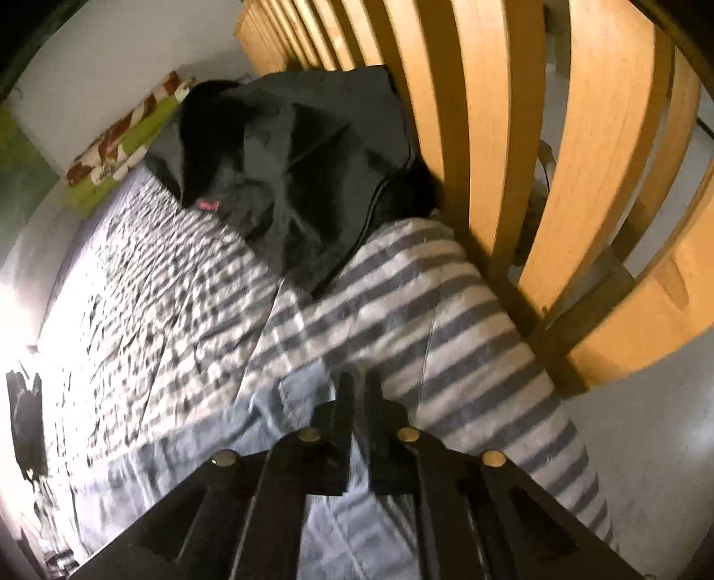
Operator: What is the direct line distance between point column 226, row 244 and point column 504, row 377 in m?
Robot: 0.256
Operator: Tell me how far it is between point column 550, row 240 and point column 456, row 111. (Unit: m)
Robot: 0.095
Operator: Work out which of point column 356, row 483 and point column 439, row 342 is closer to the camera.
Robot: point column 356, row 483
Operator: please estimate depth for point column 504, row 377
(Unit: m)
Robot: 0.126
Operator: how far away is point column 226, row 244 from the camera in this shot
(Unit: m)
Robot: 0.247
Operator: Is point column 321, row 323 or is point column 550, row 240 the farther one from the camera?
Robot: point column 321, row 323
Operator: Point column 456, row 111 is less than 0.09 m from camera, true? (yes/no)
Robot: no
